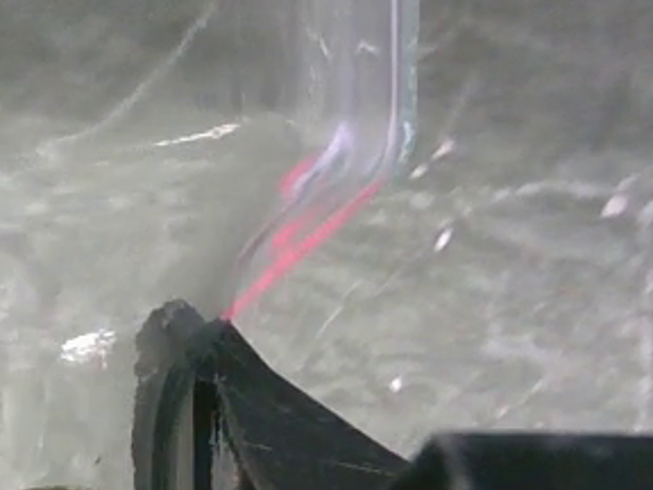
The picture puts point (270, 327) at a depth of 45.0 centimetres.
Looking through the camera, point (429, 55) is about 45.5 centimetres away.
The Euclidean distance from point (597, 182) to point (307, 282) measures 13.4 centimetres.
From where the picture was taken, point (402, 332) is about 45.8 centimetres away.
The actual distance between point (495, 66) and point (270, 327) is close to 15.3 centimetres.
Looking through the camera, point (307, 282) is about 45.1 centimetres away.
